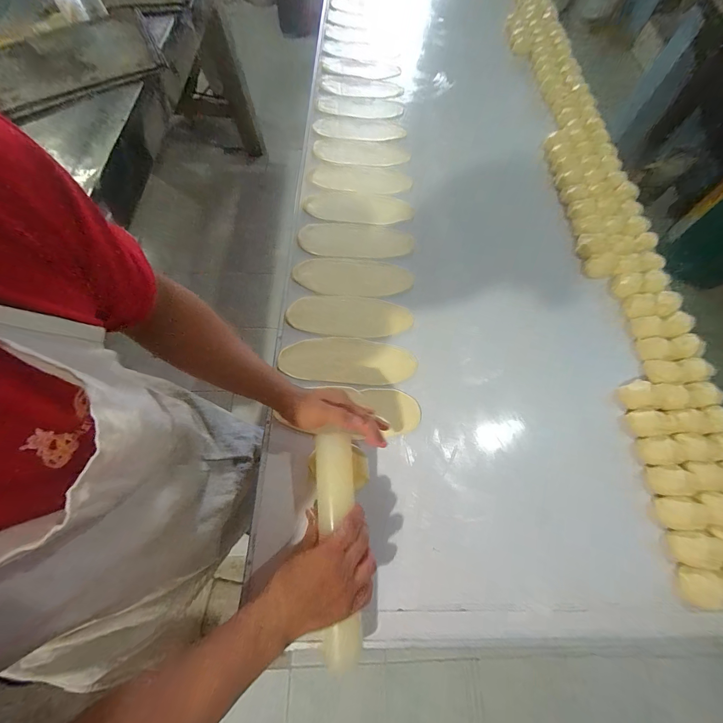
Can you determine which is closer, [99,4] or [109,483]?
[109,483]

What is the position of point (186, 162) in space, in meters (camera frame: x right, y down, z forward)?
(-1.086, -1.238, 1.996)

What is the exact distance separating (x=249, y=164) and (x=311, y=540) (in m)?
2.299

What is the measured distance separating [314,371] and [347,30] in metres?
1.190

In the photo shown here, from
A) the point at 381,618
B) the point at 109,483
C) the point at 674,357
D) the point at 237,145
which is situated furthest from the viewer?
the point at 237,145

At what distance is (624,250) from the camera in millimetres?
680

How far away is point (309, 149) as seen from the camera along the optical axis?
79.3 cm

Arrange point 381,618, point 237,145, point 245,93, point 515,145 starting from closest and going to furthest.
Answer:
point 381,618 → point 515,145 → point 245,93 → point 237,145

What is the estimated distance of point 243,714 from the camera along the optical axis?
3.272ft

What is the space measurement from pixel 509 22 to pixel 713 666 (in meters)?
2.393

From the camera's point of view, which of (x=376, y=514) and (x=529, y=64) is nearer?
(x=376, y=514)

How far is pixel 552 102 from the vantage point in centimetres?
91.8

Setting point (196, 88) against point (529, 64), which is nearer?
point (529, 64)

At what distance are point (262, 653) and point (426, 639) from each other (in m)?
0.223

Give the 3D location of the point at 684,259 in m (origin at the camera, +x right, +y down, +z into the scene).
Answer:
(1.446, -0.456, 1.439)

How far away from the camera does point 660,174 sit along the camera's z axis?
182.2 centimetres

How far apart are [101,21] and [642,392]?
1.782 meters

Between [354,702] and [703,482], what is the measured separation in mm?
1263

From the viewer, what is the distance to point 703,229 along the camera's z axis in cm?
139.8

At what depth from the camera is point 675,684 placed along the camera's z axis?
3.815 ft

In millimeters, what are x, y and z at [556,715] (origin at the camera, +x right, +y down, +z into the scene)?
(684, 1246, 1129)

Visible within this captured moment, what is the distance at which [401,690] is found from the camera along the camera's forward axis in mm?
1148

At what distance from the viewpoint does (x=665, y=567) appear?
0.469 m
